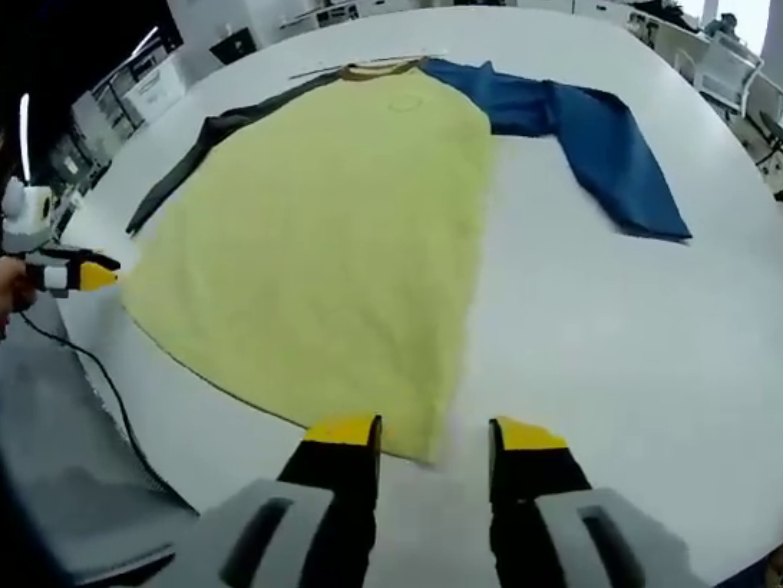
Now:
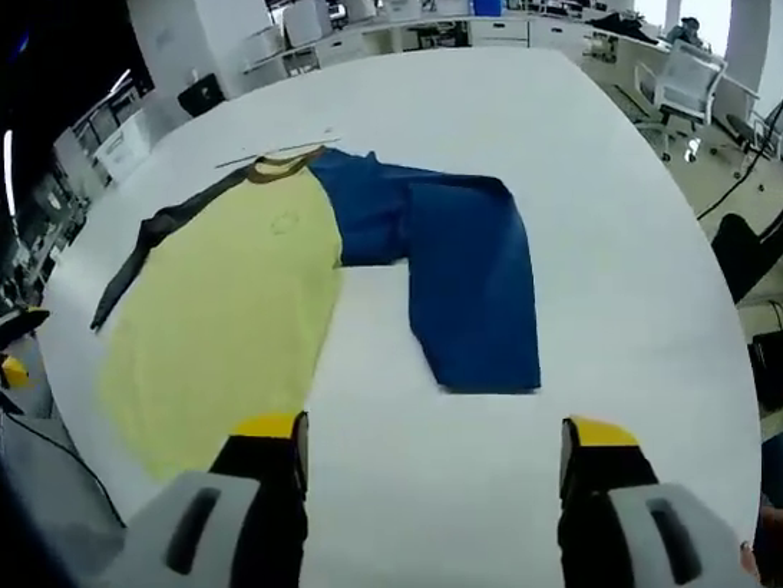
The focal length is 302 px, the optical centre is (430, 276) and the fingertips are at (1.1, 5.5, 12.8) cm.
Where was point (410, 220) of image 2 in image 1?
[556, 107]
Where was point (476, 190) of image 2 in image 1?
[597, 100]
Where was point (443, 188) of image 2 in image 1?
[576, 91]
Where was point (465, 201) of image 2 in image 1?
[595, 103]
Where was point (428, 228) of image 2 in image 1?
[574, 115]
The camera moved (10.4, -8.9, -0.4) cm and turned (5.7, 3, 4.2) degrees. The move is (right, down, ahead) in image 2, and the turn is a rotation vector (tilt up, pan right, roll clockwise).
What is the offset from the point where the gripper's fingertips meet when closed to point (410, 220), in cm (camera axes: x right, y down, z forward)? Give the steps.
In image 1: (556, 107)
Lens distortion: too large to triangulate
Depth by eye ≈ 25.0 cm
Right of the camera = (x − centre x) × depth / focal length = (410 − 430) × 25.0 / 302 = -1.7 cm
Down from the camera = (y − centre y) × depth / focal length = (220 − 276) × 25.0 / 302 = -4.6 cm
From the fingertips = (right, down, depth) − fingertips = (-1.7, -4.6, 25.0) − (1.1, 5.5, 12.8) = (-2.8, -10.1, 12.2) cm
Between the fingers? no
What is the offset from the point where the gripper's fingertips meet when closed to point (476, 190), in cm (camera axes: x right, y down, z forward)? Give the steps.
In image 1: (597, 100)
Lens distortion: too large to triangulate
Depth by eye ≈ 26.5 cm
Right of the camera ≈ 4.2 cm
Down from the camera ≈ -7.9 cm
From the fingertips = (right, down, depth) − fingertips = (4.2, -7.9, 26.5) − (1.1, 5.5, 12.8) = (3.1, -13.4, 13.7) cm
Between the fingers? no
